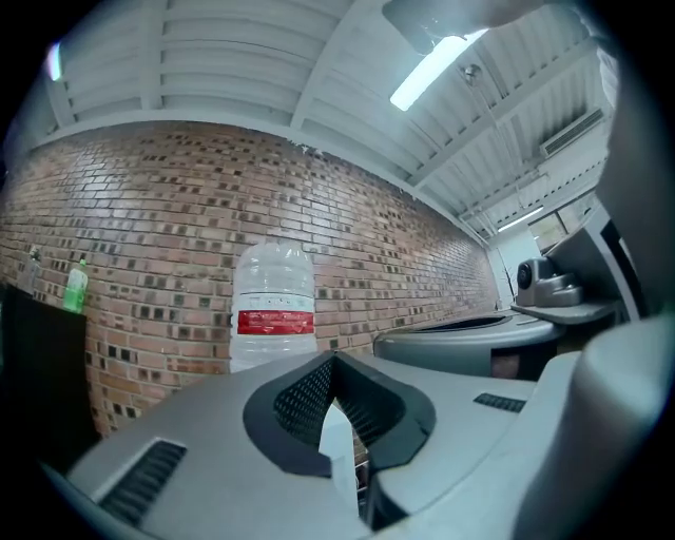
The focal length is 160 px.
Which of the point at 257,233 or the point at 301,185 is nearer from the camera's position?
the point at 257,233

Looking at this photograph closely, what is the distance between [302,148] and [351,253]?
120.1 centimetres

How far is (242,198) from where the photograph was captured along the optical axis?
777 millimetres

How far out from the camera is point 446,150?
4.867 feet

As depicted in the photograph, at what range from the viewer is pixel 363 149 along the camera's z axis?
1.583m

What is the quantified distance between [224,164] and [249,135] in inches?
21.32

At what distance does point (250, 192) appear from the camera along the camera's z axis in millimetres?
824

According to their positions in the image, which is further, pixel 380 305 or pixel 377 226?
pixel 377 226

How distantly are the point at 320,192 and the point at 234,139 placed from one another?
2.832ft

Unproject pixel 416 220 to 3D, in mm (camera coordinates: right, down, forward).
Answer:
(972, -564, 1834)

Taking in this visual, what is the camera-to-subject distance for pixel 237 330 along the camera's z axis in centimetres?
31.5

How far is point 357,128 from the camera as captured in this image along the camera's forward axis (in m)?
1.345

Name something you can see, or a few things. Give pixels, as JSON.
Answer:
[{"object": "bottle", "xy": [272, 317]}]

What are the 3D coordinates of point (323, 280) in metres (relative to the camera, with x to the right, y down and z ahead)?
(-0.078, 0.073, 0.820)

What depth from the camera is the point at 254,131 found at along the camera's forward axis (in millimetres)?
1121

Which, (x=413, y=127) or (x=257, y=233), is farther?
(x=413, y=127)

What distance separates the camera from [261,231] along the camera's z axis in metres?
0.757

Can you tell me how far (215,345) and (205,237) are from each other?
0.468 meters
